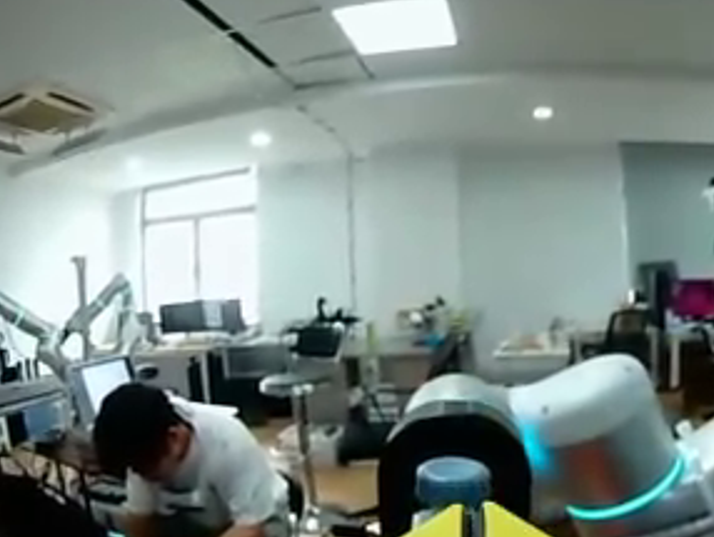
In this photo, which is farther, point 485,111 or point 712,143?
point 712,143

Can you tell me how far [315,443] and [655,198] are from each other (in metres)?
3.87

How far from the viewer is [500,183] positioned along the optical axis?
15.951 feet

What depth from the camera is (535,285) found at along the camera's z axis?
4740mm

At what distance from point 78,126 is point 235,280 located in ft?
7.89

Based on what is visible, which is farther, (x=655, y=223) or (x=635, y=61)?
(x=655, y=223)

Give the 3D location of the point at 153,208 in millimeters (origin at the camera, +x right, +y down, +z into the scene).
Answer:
(-2397, -715, 5863)

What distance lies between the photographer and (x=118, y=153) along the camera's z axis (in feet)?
14.20

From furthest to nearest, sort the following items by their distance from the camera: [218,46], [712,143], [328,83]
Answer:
[712,143], [328,83], [218,46]

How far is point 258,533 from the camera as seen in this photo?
4.351 feet

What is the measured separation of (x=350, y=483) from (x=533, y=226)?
2.96 m

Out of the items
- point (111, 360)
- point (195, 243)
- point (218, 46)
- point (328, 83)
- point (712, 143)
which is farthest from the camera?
point (195, 243)

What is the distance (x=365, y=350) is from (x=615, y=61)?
105.65 inches

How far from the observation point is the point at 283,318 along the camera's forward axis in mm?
5281

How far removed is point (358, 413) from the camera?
355.2cm

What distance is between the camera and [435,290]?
4893mm

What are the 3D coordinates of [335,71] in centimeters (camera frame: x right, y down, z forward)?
(-18.3, -131.0, 338.0)

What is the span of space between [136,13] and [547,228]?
12.916 feet

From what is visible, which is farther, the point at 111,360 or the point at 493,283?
the point at 493,283

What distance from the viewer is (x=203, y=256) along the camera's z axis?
18.522 ft

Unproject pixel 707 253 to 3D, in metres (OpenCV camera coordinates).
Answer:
(3.412, -0.205, 4.399)

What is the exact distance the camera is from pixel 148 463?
1.19 meters

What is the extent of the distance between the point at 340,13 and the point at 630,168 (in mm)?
3479
